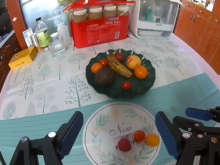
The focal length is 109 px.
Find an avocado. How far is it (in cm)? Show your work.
Location: (105, 76)
Endpoints: (96, 72), (114, 82)
Size in the image = √((114 − 96)² + (82 − 72)²) = 21 px
True size ≈ 6.0 cm
Distance = focal length × true size ÷ size in the image = 109 × 6.0 ÷ 21 = 31.1 cm
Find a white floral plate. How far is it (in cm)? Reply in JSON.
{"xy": [100, 149], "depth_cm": 22.7}
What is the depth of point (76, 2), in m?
0.34
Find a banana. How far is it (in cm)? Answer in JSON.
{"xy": [118, 67], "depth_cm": 35.4}
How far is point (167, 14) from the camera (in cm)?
46.7
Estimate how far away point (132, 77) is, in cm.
37.0
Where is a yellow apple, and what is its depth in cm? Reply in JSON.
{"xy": [133, 61], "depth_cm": 36.0}
